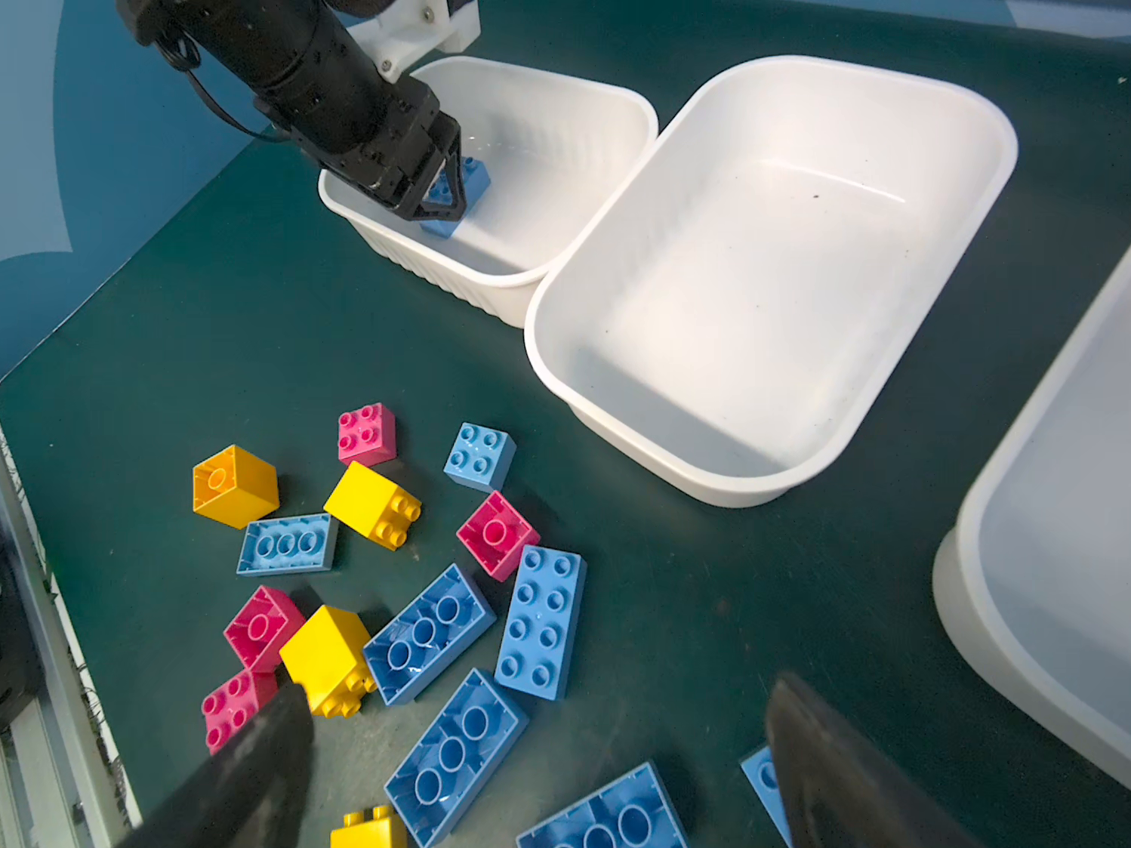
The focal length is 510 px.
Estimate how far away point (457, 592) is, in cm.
27.7
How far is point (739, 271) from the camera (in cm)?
32.3
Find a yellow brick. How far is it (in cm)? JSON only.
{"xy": [371, 504], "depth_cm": 29.5}
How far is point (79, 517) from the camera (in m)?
0.405
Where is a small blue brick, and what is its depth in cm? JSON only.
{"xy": [446, 618], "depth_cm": 26.7}
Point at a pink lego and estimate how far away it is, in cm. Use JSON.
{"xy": [497, 533], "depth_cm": 28.3}
